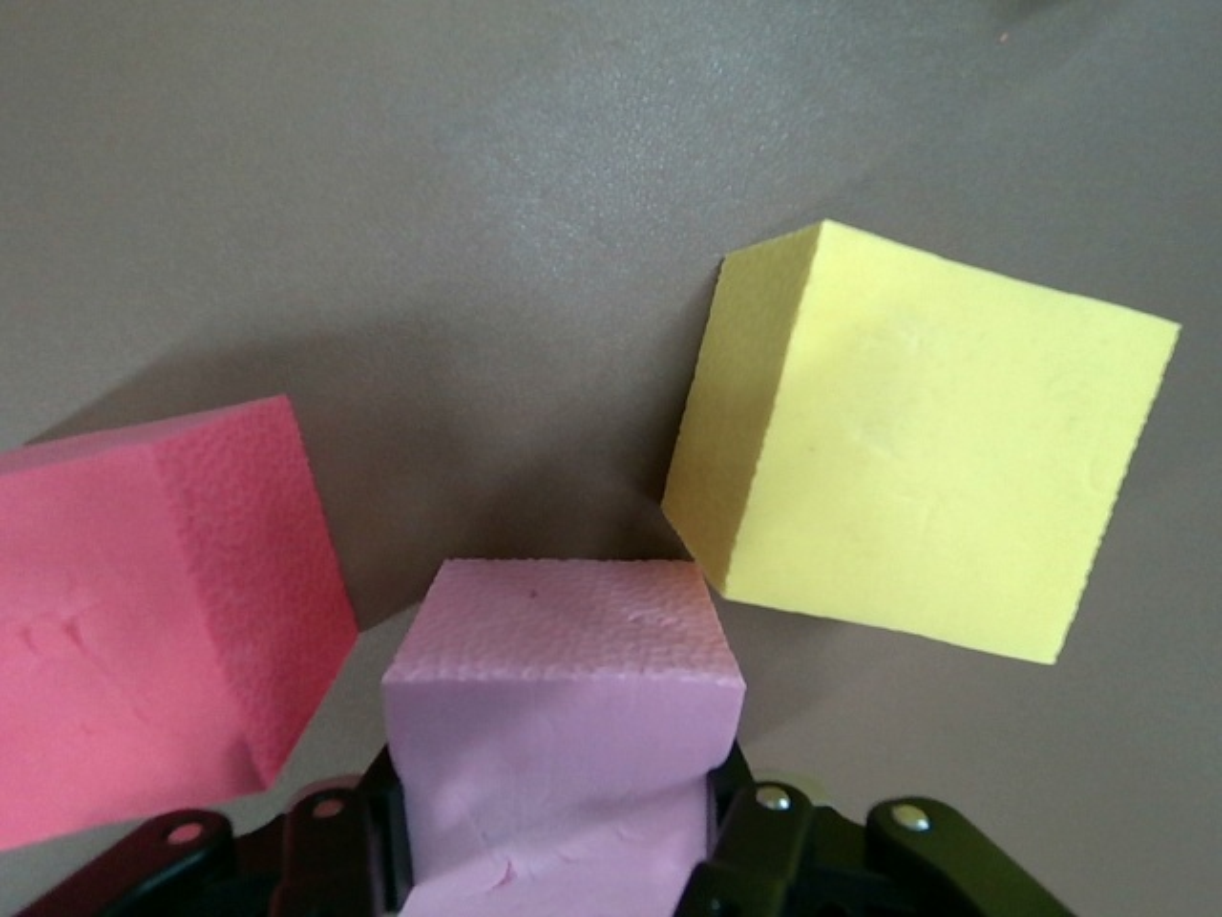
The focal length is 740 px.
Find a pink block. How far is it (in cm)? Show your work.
Location: (562, 696)
Endpoints: (390, 738), (732, 738)
Apparent size = 732 - 390 = 342 px
Real size ≈ 5.7 cm
Distance = focal length × real size / apparent size = 740 × 5.7 / 342 = 12.3 cm
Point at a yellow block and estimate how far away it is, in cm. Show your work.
Location: (909, 434)
Endpoints: (856, 619), (960, 263)
Apparent size = √((960 - 856)² + (619 - 263)²) = 371 px
Real size ≈ 5.8 cm
Distance = focal length × real size / apparent size = 740 × 5.8 / 371 = 11.6 cm
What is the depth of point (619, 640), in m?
0.133
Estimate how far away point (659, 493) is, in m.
0.176
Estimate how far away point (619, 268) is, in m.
0.165
